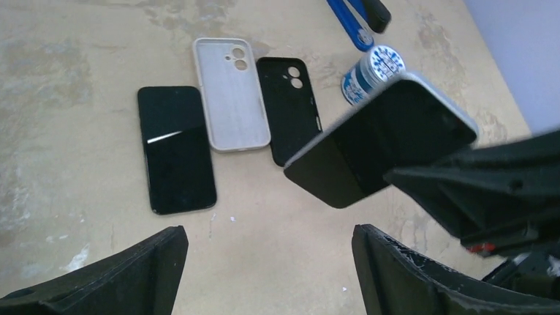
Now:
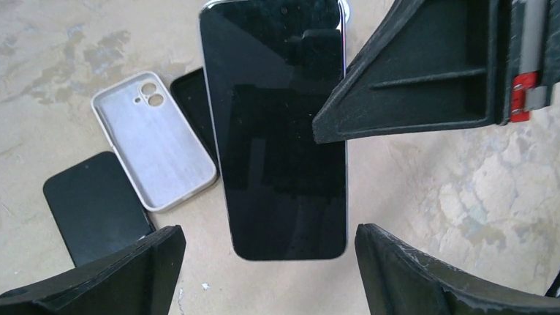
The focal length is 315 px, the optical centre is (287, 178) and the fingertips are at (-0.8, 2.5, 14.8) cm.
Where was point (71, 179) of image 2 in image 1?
[162, 96]
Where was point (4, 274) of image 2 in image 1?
[85, 144]
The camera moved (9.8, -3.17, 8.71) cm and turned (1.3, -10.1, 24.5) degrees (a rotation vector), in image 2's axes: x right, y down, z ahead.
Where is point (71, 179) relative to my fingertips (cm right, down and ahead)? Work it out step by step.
In image 1: (162, 96)
Lens distortion: small
With the camera's turn undone = (162, 96) rotated by (-1.3, 10.1, -24.5) degrees = (202, 152)
Parallax in x = 202 - 71 = 131 px
Pixels from centre = 202 - 287 = -85 px
Depth = (focal length * move right - pixels from centre * move ahead) / parallax = (315 * 9.8 - (-85) * 8.71) / 131 = (3087 - (-740.35)) / 131 = 3827.35 / 131 = 29.2 cm
Right of the camera: about -20.3 cm
Down from the camera: about 0.1 cm
From the fingertips = (right, down, depth) - fingertips = (-20.3, 0.1, 29.2) - (-0.8, 2.5, 14.8) = (-19.5, -2.4, 14.4) cm
Between the fingers? no
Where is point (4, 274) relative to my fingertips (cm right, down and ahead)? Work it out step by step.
In image 1: (85, 144)
Lens distortion: small
With the camera's turn undone = (85, 144) rotated by (-1.3, 10.1, -24.5) degrees = (160, 222)
Parallax in x = 160 - 4 = 156 px
Pixels from centre = 160 - 287 = -127 px
Depth = (focal length * move right - pixels from centre * move ahead) / parallax = (315 * 9.8 - (-127) * 8.71) / 156 = (3087 - (-1106.17)) / 156 = 4193.17 / 156 = 26.9 cm
Right of the camera: about -24.5 cm
Down from the camera: about 8.2 cm
From the fingertips = (right, down, depth) - fingertips = (-24.5, 8.2, 26.9) - (-0.8, 2.5, 14.8) = (-23.7, 5.7, 12.1) cm
Between the fingers? no
